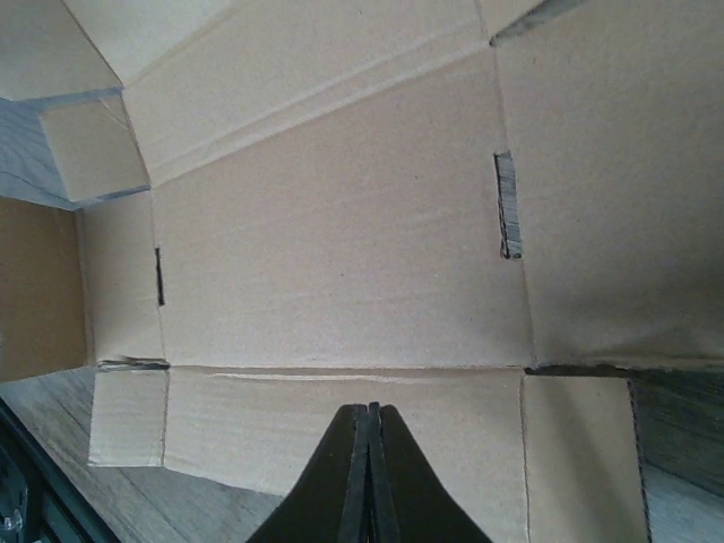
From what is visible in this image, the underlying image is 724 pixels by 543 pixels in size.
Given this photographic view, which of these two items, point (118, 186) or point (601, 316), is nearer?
point (601, 316)

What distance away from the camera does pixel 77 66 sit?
21.2 centimetres

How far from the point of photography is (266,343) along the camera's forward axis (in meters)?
0.18

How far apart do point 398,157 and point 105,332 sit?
0.633 feet

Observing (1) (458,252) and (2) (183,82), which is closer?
(1) (458,252)

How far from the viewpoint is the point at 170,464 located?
0.22 meters

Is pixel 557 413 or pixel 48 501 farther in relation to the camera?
pixel 48 501

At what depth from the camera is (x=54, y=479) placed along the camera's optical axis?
0.31 m

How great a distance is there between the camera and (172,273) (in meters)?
0.22

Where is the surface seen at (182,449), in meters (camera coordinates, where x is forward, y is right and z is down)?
(0.212, -0.086, 0.086)

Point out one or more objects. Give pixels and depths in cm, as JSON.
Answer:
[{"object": "paper box", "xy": [339, 249], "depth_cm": 15.9}]

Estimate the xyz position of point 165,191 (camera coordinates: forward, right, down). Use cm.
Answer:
(22.2, -9.8, -4.0)

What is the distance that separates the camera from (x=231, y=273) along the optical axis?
0.634ft

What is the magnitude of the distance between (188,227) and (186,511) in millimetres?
141

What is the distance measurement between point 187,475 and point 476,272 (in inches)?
7.07

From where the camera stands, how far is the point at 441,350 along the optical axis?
137mm

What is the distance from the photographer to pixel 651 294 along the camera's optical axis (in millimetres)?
105

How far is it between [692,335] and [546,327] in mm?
32
